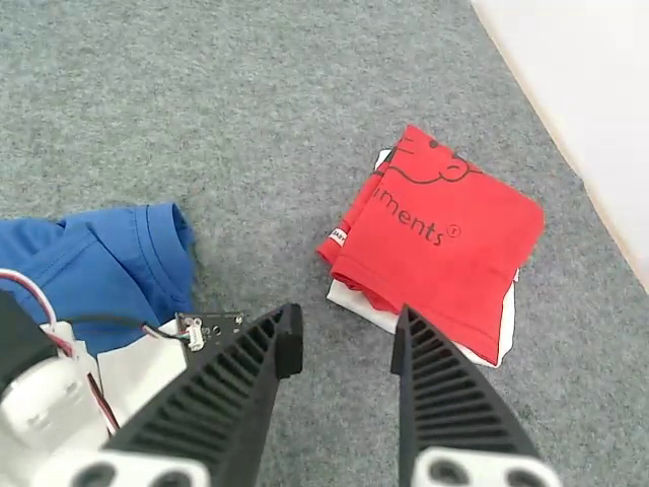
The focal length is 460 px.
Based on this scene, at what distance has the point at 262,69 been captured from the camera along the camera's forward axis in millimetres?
457

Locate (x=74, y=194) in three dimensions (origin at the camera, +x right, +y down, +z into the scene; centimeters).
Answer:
(-19.7, -3.8, 34.8)

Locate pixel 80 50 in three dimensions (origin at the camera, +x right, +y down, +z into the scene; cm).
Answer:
(-22.7, -17.3, 40.9)

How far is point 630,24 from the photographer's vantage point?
445 mm

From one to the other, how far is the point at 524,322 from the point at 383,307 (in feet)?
0.465

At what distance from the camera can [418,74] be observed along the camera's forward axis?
0.517m

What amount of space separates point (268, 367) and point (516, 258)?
1.063 ft

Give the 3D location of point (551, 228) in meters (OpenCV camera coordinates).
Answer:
(0.219, -0.015, 0.464)

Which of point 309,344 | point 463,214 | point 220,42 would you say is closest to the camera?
point 309,344

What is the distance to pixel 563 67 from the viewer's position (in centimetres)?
51.9

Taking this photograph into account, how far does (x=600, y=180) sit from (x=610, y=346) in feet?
0.612

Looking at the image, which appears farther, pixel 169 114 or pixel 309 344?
pixel 169 114

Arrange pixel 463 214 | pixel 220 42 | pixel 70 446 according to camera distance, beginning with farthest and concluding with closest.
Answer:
pixel 220 42
pixel 463 214
pixel 70 446

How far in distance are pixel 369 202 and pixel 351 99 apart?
0.494 feet

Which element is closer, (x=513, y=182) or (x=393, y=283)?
(x=393, y=283)

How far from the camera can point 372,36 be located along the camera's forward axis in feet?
1.727

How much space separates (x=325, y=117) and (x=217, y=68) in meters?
0.113

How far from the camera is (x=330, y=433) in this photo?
0.318m

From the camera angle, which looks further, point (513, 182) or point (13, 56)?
point (513, 182)

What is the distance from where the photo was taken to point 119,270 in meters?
0.299

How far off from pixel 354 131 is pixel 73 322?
294mm

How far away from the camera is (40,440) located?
0.516 feet

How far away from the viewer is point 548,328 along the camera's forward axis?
408mm
